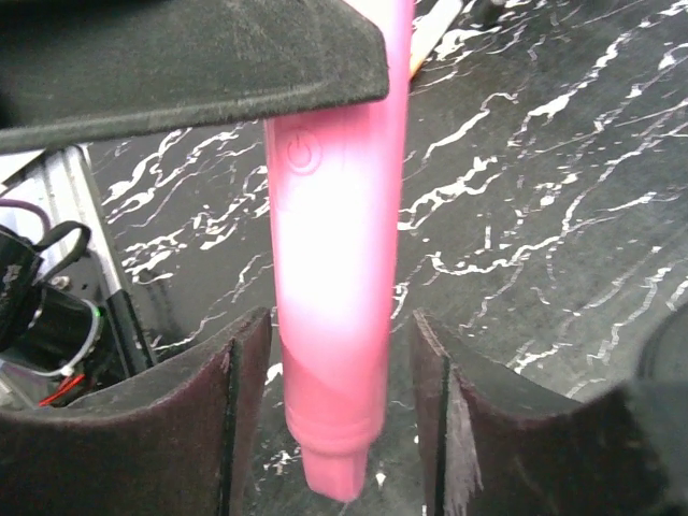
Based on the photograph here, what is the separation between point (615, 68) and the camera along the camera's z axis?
32.9cm

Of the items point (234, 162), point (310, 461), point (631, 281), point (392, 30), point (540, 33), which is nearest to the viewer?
point (392, 30)

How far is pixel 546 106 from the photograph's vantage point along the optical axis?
335 millimetres

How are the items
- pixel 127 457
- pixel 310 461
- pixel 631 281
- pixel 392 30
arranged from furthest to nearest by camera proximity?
pixel 631 281 > pixel 310 461 > pixel 392 30 > pixel 127 457

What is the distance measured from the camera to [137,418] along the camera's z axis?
0.238 ft

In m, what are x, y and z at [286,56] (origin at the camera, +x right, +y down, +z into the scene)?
(-0.010, -0.036, 0.083)

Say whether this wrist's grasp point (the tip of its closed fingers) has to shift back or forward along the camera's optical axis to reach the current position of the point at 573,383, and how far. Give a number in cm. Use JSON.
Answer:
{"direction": "forward", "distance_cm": 8.8}

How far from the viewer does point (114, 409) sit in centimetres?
7.1

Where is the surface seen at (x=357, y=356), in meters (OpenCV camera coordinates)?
(0.004, 0.026, 0.125)

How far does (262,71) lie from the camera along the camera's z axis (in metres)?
0.084

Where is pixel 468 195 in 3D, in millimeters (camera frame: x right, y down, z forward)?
(87, -44, 322)

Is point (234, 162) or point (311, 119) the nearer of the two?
point (311, 119)

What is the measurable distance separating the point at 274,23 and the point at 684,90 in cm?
32.9

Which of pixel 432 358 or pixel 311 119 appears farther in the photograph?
pixel 432 358

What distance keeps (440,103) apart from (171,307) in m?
0.271

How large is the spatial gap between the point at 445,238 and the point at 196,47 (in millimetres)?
249

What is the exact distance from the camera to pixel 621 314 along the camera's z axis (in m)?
0.245

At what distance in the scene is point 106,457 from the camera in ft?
0.212

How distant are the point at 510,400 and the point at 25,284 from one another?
339mm

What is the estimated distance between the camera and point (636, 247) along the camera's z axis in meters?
0.259

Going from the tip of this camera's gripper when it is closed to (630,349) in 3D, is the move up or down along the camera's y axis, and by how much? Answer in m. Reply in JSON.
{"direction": "down", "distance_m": 0.029}

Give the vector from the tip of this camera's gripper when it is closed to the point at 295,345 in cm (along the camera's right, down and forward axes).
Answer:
(-1.1, 0.5, -2.2)

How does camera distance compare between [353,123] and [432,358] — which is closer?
[353,123]

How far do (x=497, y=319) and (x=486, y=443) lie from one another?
0.198 metres

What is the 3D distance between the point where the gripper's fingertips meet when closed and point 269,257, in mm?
221

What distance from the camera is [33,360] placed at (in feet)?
1.131

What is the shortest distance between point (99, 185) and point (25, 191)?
5.12 inches
